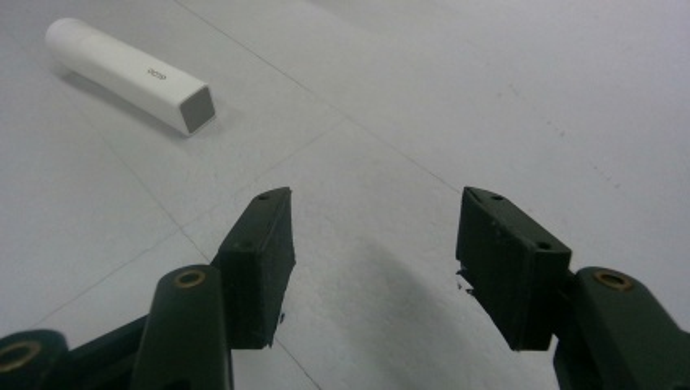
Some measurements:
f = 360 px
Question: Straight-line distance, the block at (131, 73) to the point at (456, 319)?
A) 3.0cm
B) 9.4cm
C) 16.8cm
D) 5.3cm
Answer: C) 16.8cm

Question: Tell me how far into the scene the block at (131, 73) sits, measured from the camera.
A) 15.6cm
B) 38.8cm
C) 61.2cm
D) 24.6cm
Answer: A) 15.6cm

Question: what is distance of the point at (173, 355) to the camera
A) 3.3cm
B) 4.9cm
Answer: B) 4.9cm

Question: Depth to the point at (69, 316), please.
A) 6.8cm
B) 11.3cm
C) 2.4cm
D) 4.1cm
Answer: B) 11.3cm

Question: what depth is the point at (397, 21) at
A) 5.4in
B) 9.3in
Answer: B) 9.3in

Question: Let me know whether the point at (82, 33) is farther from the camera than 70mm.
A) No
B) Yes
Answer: B) Yes

